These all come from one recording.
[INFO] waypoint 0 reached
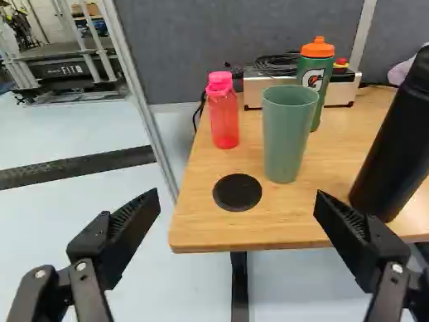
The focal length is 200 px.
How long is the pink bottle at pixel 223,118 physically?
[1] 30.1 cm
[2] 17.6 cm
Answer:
2
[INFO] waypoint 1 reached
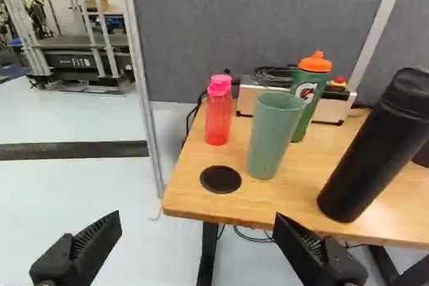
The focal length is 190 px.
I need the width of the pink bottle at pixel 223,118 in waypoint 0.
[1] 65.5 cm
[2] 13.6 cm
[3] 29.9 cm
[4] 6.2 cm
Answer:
4
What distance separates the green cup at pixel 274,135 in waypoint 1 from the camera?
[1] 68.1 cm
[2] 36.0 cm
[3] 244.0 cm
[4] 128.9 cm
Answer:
2
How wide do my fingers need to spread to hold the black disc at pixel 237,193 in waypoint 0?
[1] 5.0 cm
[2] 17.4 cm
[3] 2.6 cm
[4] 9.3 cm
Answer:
4
